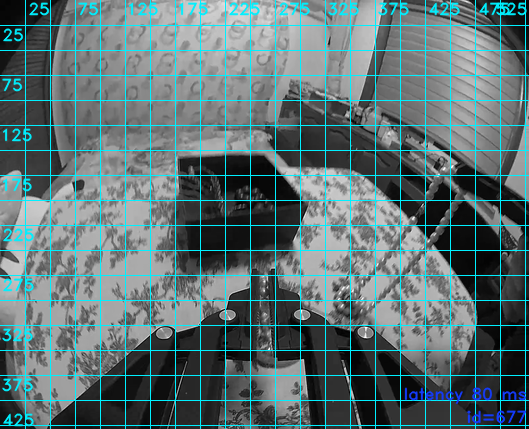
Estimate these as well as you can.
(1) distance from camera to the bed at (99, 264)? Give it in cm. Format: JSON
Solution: {"answer_cm": 16.6}
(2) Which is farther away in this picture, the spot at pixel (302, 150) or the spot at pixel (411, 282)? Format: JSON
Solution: {"answer": "spot at pixel (302, 150)"}
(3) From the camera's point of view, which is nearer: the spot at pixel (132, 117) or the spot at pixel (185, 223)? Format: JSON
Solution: {"answer": "spot at pixel (185, 223)"}
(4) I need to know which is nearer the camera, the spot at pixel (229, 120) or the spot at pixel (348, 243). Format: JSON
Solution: {"answer": "spot at pixel (348, 243)"}
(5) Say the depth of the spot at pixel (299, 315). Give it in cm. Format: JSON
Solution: {"answer_cm": 7.7}
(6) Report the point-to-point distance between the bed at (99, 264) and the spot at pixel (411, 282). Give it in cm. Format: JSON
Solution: {"answer_cm": 40.5}
